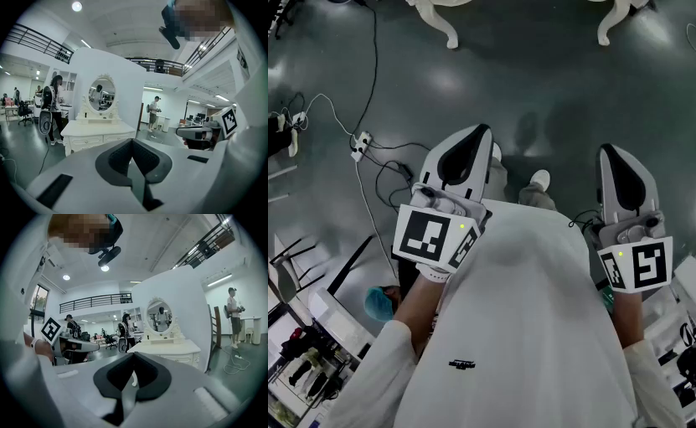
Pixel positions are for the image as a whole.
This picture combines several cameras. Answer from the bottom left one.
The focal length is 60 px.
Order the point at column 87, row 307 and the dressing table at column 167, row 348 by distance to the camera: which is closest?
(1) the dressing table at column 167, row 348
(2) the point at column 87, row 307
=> (1)
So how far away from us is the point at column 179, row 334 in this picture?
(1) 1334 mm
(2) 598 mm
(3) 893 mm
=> (3)
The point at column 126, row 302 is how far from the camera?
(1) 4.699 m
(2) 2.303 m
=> (1)
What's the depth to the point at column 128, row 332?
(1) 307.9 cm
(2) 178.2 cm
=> (2)
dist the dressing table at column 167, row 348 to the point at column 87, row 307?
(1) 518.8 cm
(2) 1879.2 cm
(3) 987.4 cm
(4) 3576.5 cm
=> (1)
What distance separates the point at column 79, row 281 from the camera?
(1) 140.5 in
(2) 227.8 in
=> (1)
